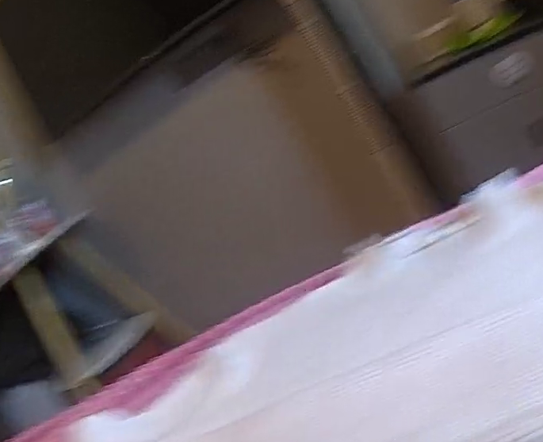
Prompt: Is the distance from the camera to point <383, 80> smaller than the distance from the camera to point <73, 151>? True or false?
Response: true

